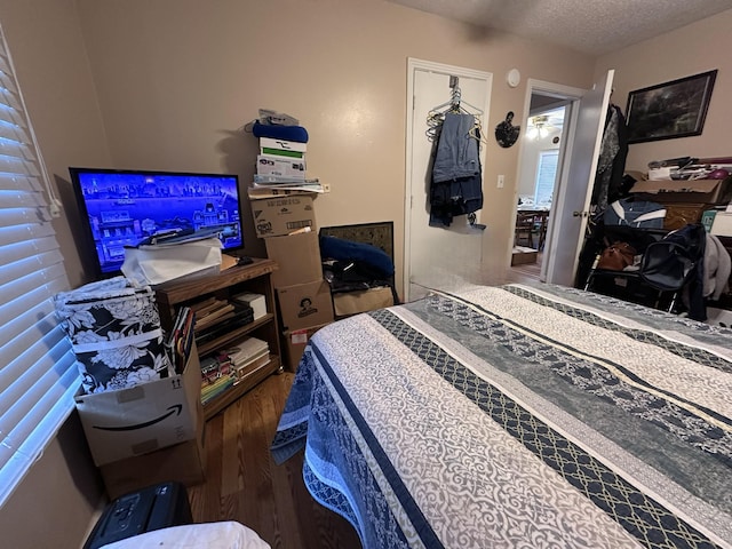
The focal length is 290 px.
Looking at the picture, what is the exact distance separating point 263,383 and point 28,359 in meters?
1.11

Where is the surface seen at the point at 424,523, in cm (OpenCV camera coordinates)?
(9, 40, 47)

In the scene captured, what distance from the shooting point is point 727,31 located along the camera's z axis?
7.39 feet

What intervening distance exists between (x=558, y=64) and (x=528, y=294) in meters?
2.88

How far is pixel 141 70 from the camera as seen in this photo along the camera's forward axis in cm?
159

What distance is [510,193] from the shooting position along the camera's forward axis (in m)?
2.99

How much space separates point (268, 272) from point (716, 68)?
3795 mm

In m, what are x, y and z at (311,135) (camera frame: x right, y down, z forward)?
(-0.39, -0.99, 2.09)

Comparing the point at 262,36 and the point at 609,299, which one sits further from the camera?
the point at 262,36

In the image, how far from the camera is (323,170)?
7.16 ft

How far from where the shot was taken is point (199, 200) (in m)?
1.57

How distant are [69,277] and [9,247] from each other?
34 cm

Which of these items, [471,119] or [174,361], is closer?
[174,361]

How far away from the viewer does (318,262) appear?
195 cm

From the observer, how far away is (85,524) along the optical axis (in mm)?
972

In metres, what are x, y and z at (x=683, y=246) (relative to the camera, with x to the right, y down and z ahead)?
(2.20, -0.19, 2.03)

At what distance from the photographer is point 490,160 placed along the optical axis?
9.15 ft

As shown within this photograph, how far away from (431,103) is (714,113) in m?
2.32

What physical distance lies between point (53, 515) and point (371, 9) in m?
2.99

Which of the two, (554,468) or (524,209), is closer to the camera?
(554,468)

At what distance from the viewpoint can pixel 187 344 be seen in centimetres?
119

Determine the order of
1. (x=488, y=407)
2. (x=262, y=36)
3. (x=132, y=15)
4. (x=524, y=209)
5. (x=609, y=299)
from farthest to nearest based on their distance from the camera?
(x=524, y=209) → (x=262, y=36) → (x=132, y=15) → (x=609, y=299) → (x=488, y=407)

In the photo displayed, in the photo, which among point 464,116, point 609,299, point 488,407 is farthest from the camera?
point 464,116
